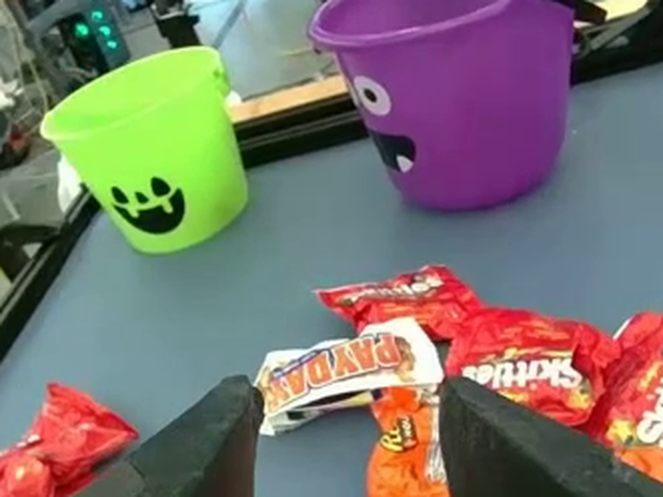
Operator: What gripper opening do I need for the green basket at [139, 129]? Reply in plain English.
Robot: Just about 0.118 m.
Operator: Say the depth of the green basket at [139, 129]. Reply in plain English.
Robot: Estimated at 0.441 m.
